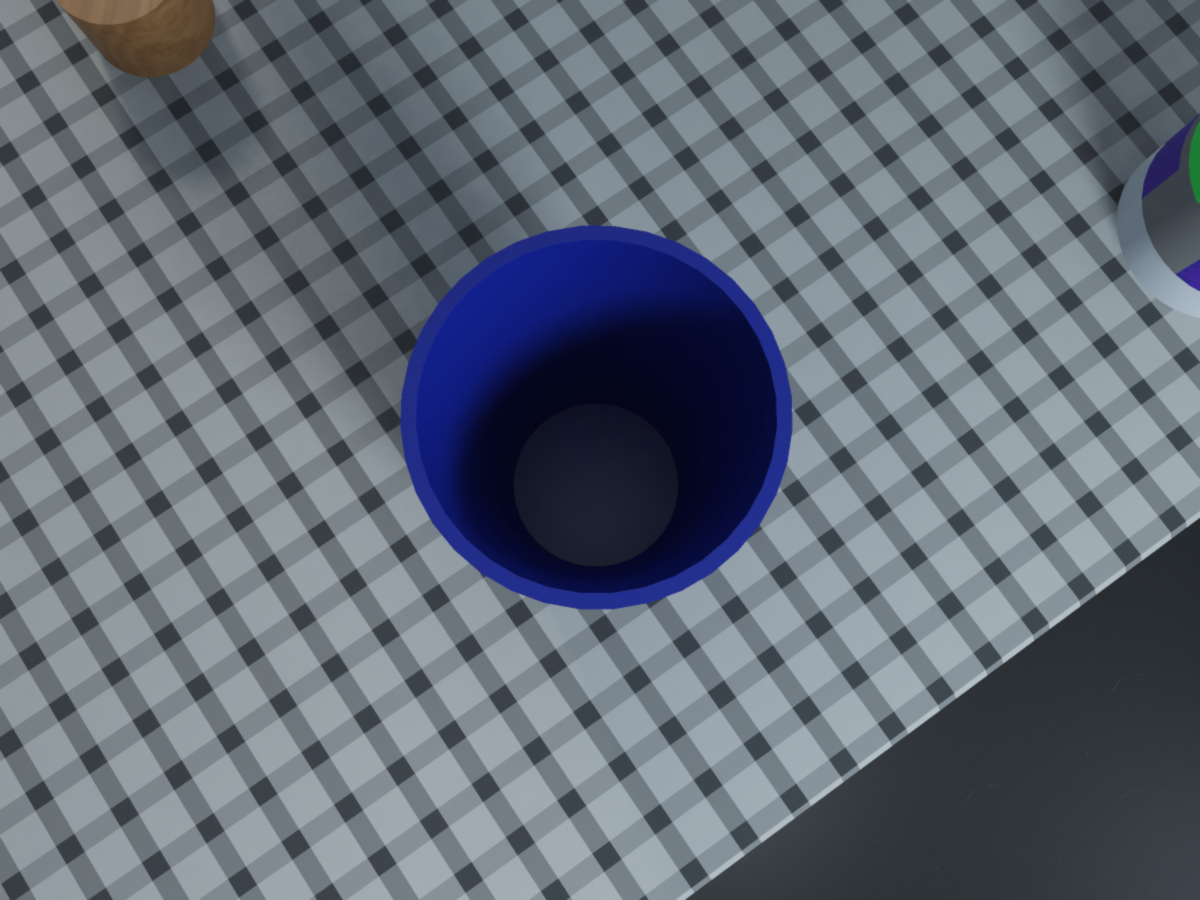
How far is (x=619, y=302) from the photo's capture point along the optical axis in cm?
23.6

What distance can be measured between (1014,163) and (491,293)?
0.191 m

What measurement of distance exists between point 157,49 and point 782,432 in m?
0.230

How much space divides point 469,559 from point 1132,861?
1.185 meters

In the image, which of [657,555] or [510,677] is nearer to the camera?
[657,555]

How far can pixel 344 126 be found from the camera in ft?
1.059

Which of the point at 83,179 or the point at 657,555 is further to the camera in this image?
the point at 83,179

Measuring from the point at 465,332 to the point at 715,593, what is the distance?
0.120 metres

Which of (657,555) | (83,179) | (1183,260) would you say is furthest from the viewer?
(83,179)

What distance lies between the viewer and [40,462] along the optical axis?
0.305 meters

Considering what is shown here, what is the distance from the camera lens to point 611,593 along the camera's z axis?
196 millimetres

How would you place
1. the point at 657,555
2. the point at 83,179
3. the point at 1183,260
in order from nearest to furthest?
the point at 657,555
the point at 1183,260
the point at 83,179

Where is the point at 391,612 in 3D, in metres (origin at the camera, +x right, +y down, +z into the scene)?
(-0.059, 0.046, 0.298)

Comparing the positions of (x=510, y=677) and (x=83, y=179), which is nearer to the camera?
(x=510, y=677)

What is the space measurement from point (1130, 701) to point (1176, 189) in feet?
3.392

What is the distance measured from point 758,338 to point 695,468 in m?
0.076

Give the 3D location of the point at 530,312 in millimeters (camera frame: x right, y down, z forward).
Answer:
(-15, -30, 233)

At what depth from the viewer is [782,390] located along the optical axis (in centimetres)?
20.3

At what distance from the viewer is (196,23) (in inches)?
12.48

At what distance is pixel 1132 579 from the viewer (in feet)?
3.885

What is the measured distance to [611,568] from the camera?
27.8cm

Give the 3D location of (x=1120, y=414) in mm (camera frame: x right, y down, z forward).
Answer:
(152, -10, 309)

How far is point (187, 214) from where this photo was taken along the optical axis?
318mm
